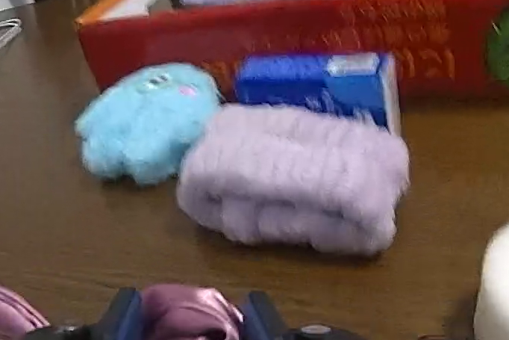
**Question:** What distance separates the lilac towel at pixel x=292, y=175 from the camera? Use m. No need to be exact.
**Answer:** About 0.22 meters

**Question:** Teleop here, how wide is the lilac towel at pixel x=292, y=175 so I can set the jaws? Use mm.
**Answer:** About 61 millimeters

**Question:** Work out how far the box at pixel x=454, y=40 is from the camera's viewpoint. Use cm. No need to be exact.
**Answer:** About 27 centimeters

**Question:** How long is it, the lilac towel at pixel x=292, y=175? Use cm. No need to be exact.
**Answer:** About 10 centimeters

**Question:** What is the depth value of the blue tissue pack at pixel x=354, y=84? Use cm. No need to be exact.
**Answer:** About 24 centimeters

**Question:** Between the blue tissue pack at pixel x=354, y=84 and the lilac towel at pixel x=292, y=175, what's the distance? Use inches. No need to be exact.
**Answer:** About 2 inches

